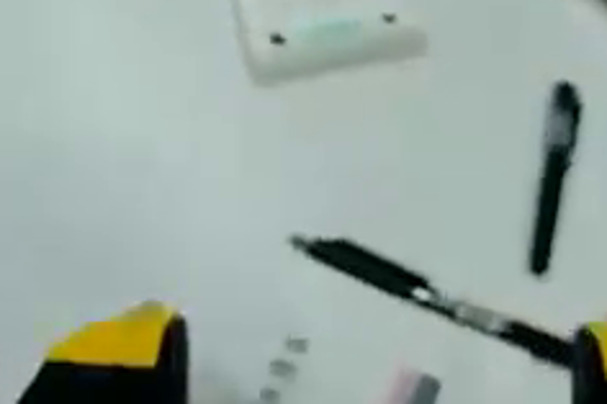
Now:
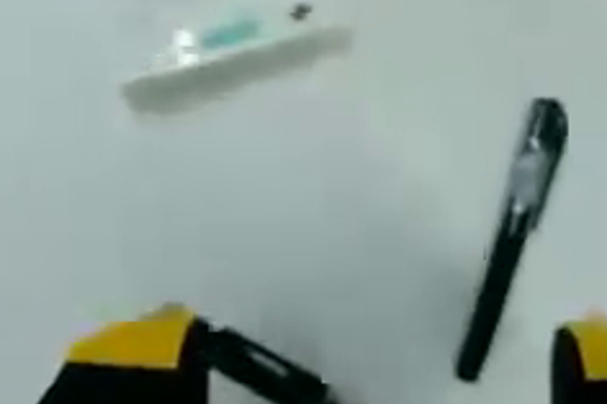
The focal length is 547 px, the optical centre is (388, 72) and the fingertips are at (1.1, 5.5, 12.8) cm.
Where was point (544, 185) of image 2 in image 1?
[571, 136]
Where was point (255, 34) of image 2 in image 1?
[356, 30]
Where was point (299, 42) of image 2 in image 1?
[390, 38]
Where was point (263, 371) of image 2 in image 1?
[379, 264]
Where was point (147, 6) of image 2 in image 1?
[267, 8]
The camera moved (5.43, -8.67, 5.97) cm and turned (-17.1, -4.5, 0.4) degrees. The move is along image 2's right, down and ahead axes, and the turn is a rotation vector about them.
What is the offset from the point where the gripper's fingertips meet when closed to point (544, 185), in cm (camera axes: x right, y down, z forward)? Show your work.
Match in image 1: (571, 136)
Lens distortion: small
With the camera's turn undone = (571, 136) rotated by (17.1, 4.5, -0.4) degrees = (623, -31)
Disparity in y = -31 - 185 = -216 px
Pixels from centre = -31 - 72 = -103 px
Depth = (focal length * move down - pixels from centre * move ahead) / disparity = (547 * (-8.67) - (-103) * 5.97) / (-216) = (-4742.49 - (-614.91)) / (-216) = -4127.58 / (-216) = 19.1 cm
Right of the camera: about 5.7 cm
Down from the camera: about 4.1 cm
From the fingertips = (right, down, depth) - fingertips = (5.7, 4.1, 19.1) - (1.1, 5.5, 12.8) = (4.6, -1.4, 6.3) cm
Between the fingers? no
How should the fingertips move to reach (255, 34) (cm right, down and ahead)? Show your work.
Match in image 1: (356, 30)
Lens distortion: small
With the camera's turn undone = (356, 30) rotated by (17.1, 4.5, -0.4) degrees = (398, -143)
Disparity in y = -143 - 34 = -177 px
Pixels from centre = -143 - 72 = -215 px
Depth = (focal length * move down - pixels from centre * move ahead) / disparity = (547 * (-8.67) - (-215) * 5.97) / (-177) = (-4742.49 - (-1283.55)) / (-177) = -3458.94 / (-177) = 19.5 cm
Right of the camera = (x - centre x) * depth / focal length = (255 - 388) * 19.5 / 547 = -4.7 cm
Down from the camera = (y - centre y) * depth / focal length = (34 - 72) * 19.5 / 547 = -1.4 cm
From the fingertips = (right, down, depth) - fingertips = (-4.7, -1.4, 19.5) - (1.1, 5.5, 12.8) = (-5.8, -6.9, 6.7) cm
Between the fingers? no
